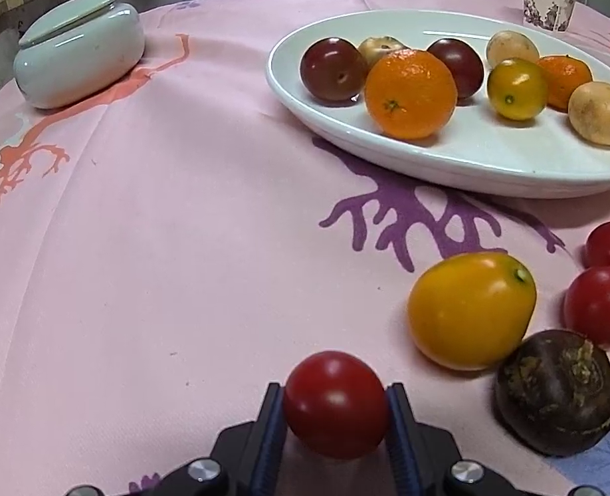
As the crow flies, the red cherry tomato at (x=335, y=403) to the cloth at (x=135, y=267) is 11.0 centimeters.
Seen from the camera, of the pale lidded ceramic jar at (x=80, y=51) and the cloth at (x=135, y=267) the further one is the pale lidded ceramic jar.
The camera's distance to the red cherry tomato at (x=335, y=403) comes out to 9.9 centimeters.
